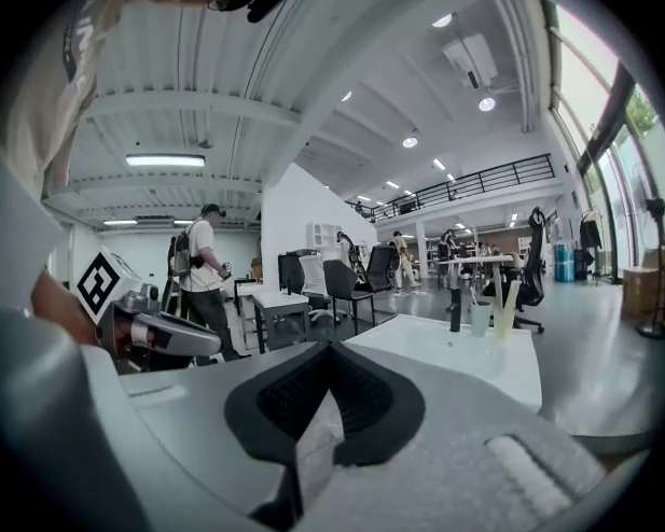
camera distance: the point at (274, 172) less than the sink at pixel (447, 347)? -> No
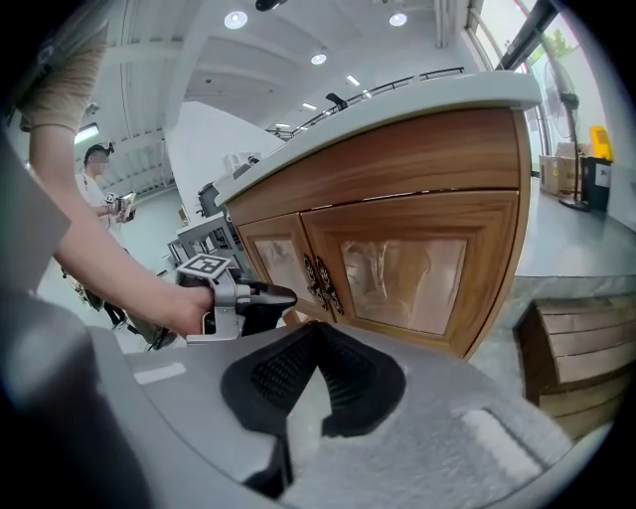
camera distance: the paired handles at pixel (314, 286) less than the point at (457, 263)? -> No
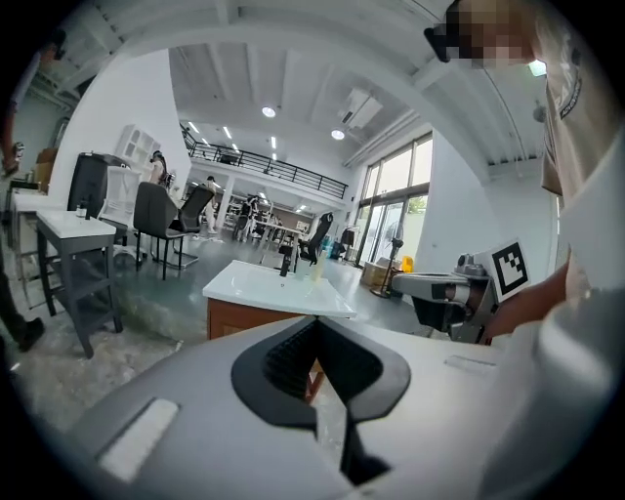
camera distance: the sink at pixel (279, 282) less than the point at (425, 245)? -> Yes
